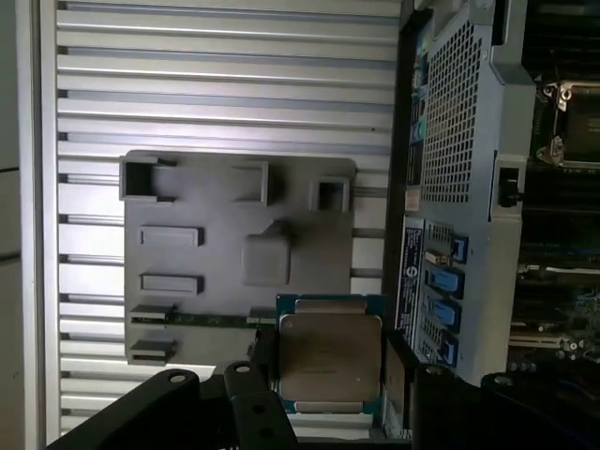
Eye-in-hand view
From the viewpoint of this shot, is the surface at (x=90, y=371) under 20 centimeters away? No
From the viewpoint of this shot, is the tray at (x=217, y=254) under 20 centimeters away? No
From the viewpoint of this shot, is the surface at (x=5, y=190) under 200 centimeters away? Yes
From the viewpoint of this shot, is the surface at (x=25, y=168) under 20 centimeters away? No
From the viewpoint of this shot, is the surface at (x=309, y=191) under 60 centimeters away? Yes
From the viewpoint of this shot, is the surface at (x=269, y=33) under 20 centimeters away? No
